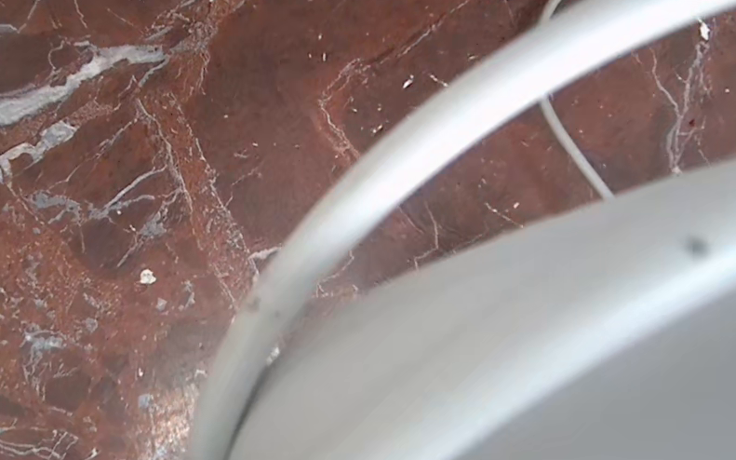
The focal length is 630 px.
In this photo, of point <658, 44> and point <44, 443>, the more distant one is point <658, 44>.
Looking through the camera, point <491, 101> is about 7 centimeters away.
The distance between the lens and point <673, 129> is 29 centimeters.
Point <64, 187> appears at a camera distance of 23 centimeters.
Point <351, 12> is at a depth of 25 centimeters.
